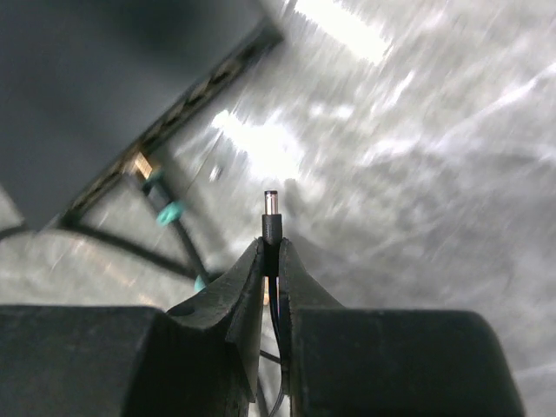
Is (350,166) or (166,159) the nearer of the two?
(350,166)

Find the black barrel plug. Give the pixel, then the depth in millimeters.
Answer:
(270,213), 139 millimeters

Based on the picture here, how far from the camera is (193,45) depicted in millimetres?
119

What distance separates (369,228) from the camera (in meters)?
0.14

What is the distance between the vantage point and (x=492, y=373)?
0.101 feet

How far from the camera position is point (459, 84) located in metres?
0.12

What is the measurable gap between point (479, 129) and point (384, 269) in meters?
0.07

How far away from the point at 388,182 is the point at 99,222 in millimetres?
158

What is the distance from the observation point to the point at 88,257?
0.20 meters

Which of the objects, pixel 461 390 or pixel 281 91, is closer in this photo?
pixel 461 390

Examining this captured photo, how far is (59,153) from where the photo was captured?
15.2 centimetres

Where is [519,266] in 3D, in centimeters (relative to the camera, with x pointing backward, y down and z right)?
(-13.1, 2.3, 9.1)

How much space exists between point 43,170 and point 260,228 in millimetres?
104

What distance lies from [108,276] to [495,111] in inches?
8.35

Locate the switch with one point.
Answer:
(104, 95)

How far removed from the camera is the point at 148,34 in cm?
12.4

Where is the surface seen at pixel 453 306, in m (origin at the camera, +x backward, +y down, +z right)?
(-0.143, 0.042, 0.072)

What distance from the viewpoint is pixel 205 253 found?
0.18 meters

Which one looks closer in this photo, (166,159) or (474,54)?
(474,54)
